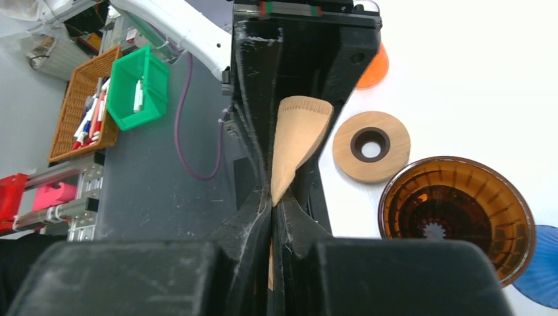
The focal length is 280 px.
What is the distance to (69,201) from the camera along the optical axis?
0.687 m

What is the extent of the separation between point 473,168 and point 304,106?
17.1 cm

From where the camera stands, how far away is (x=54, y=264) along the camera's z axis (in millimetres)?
31

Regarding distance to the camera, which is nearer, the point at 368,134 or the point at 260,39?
the point at 260,39

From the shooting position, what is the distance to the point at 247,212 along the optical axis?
0.341 feet

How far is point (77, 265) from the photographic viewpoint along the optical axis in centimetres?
3.1

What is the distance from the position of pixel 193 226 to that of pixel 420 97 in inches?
18.66

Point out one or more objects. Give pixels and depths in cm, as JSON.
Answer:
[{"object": "blue disc", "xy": [539, 263], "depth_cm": 32.6}, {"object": "dripper", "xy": [457, 211], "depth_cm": 26.4}]

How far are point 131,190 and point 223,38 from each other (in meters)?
0.422

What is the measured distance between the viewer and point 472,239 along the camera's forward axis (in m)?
0.248

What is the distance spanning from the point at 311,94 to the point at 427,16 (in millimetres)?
492

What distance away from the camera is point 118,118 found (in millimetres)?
676

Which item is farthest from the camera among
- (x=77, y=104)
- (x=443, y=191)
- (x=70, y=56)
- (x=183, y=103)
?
(x=70, y=56)

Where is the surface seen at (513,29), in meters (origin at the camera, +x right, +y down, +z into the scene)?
(0.385, -0.207, 0.457)

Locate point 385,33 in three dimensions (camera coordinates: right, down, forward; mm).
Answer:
(210, -237, 545)

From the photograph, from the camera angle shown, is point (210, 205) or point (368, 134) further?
point (210, 205)

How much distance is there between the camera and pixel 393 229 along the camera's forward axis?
0.809ft

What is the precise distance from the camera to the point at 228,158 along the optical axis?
0.578 metres
